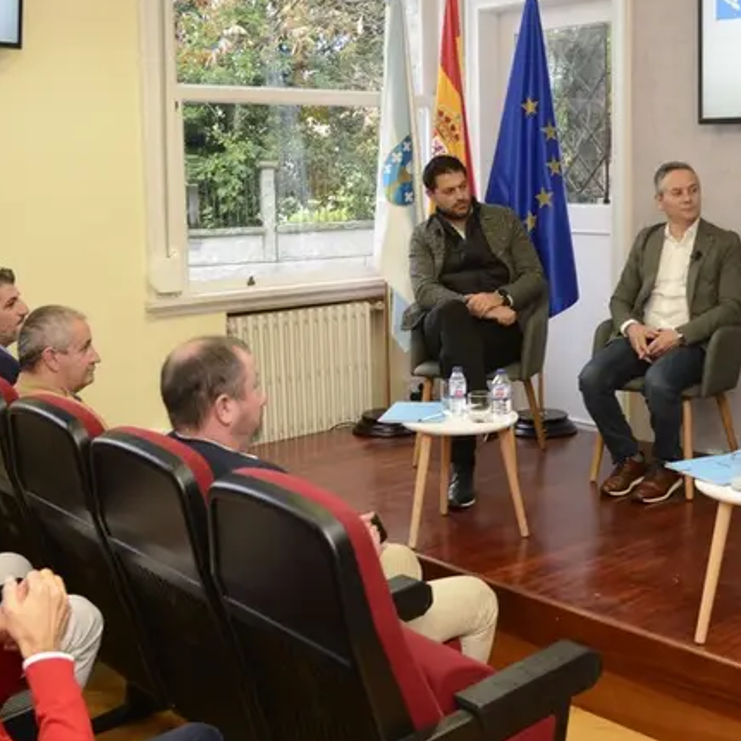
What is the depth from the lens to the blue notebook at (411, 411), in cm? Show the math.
Edges: (380, 415), (444, 415)
Real size parallel to the image plane ≈ 21.3 cm
Apparent size = 444 - 380 = 64 px
Focal length ≈ 1190 px
Distance = focal length · real size / apparent size = 1190 · 21.3 / 64 = 396.0 cm
